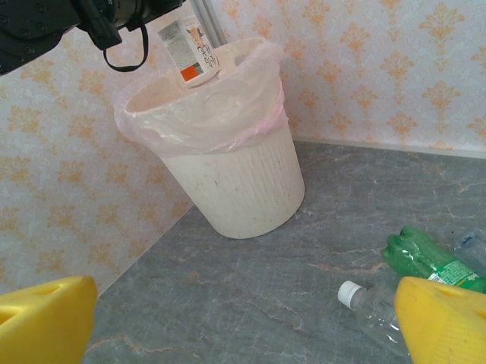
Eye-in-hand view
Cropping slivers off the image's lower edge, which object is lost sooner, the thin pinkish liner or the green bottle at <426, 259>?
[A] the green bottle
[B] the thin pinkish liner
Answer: A
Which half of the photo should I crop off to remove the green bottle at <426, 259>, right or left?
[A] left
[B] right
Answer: B
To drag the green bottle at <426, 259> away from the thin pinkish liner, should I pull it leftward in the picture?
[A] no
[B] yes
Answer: A
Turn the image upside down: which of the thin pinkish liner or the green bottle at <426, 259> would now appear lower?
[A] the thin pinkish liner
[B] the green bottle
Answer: A
